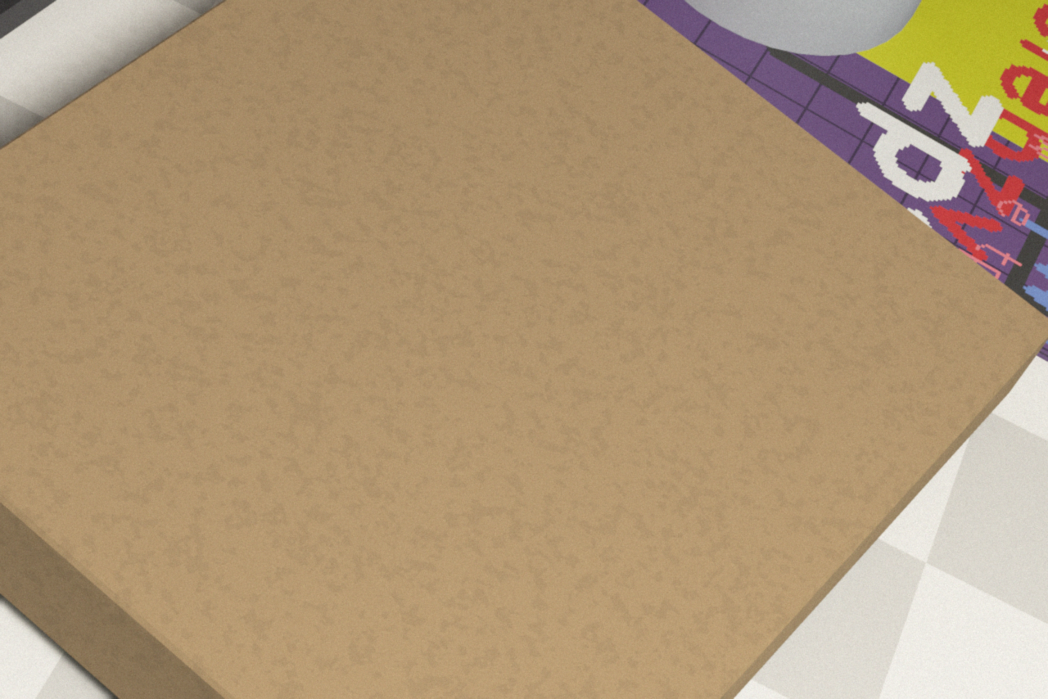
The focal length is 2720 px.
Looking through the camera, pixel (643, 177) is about 0.517 m away.
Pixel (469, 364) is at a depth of 0.477 m.
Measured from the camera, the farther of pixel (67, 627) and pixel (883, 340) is pixel (883, 340).
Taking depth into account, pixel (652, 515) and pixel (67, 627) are 0.102 m apart.
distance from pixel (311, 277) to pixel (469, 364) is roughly 0.032 m
